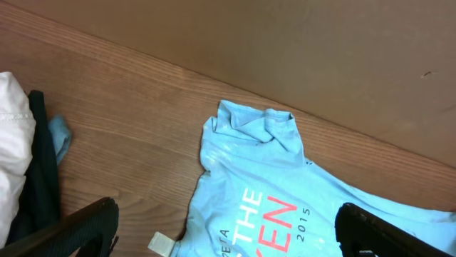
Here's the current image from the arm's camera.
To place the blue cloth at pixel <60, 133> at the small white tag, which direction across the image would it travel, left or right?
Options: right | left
right
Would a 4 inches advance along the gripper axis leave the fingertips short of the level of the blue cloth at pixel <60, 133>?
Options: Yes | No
Yes
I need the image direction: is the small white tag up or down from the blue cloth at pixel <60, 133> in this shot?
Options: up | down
down
